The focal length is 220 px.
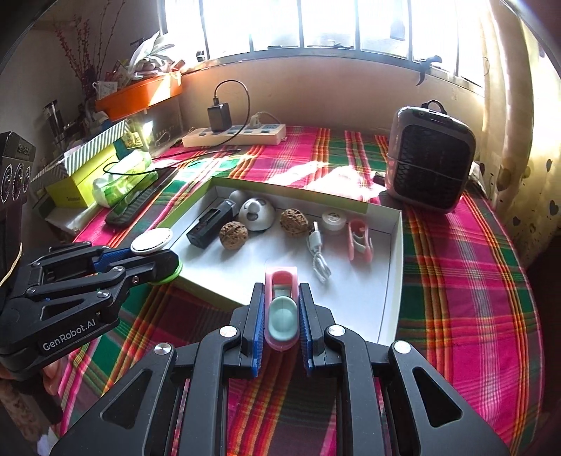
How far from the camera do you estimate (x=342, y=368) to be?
0.198 feet

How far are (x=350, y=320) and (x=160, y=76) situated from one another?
0.647 m

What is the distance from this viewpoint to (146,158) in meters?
0.361

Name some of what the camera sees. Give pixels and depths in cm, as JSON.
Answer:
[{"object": "pink clip", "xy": [282, 308], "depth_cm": 10.1}, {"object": "jar", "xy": [152, 240], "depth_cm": 13.2}]

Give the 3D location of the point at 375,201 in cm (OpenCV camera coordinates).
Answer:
(13.1, -4.6, 27.1)

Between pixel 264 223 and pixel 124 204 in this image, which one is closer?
pixel 264 223

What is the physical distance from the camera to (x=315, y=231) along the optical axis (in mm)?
210

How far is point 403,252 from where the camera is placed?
20.7 centimetres

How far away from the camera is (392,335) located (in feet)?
0.385

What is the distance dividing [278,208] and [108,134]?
1.438 ft

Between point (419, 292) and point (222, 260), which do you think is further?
point (222, 260)

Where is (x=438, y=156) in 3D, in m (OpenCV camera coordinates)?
(0.189, -0.093, 0.192)

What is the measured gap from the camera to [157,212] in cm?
29.3

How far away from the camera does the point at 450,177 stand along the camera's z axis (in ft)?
0.640

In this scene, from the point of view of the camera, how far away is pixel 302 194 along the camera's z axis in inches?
9.40

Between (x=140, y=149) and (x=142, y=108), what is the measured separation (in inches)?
5.23

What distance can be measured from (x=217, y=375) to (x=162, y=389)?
0.019 meters

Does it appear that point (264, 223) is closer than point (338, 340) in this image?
No
